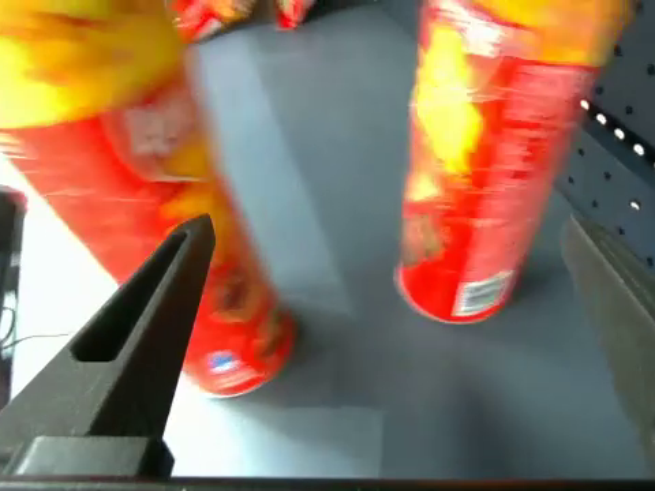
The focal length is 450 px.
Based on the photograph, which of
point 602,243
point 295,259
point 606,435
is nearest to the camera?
point 602,243

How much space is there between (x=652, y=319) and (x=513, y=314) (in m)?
0.17

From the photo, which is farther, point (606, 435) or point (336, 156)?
point (336, 156)

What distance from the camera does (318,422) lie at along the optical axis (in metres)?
0.23

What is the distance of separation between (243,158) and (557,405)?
27.8cm

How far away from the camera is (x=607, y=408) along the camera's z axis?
217 millimetres

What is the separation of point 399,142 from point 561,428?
0.22 meters

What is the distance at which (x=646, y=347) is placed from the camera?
86mm

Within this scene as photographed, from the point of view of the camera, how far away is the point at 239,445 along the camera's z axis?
22.4cm

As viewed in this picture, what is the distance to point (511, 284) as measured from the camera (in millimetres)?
241

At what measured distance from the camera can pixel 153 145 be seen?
137 millimetres

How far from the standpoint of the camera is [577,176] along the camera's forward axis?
29.0 cm

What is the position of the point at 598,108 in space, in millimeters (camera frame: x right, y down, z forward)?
(172, -87, 274)

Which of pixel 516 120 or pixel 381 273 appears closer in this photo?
pixel 516 120

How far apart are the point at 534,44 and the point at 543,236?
0.18 metres

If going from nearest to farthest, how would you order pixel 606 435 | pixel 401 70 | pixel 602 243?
pixel 602 243 < pixel 606 435 < pixel 401 70

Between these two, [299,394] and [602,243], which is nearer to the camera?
[602,243]

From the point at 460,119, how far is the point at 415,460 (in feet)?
0.52

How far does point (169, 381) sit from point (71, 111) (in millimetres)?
74

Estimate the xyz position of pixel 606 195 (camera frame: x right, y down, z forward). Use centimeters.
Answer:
(17.7, -3.2, 27.4)

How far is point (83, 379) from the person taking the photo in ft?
0.26

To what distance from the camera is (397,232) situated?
292mm

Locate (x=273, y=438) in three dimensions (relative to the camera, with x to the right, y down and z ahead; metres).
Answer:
(-0.027, 0.097, 0.226)
